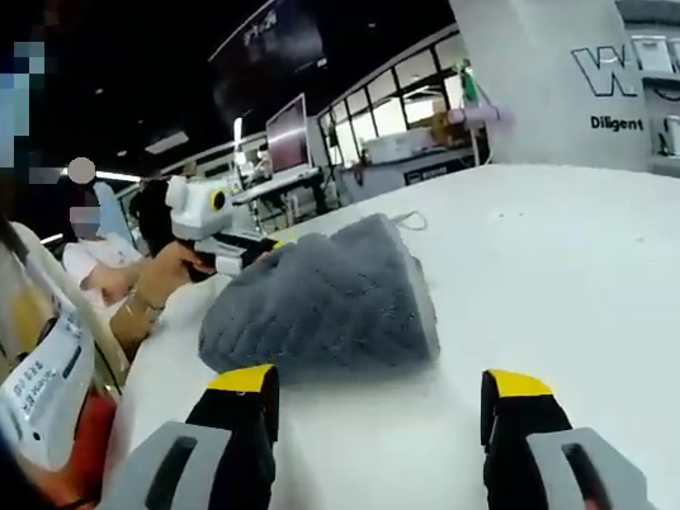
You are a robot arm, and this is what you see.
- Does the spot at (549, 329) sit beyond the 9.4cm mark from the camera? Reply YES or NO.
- YES
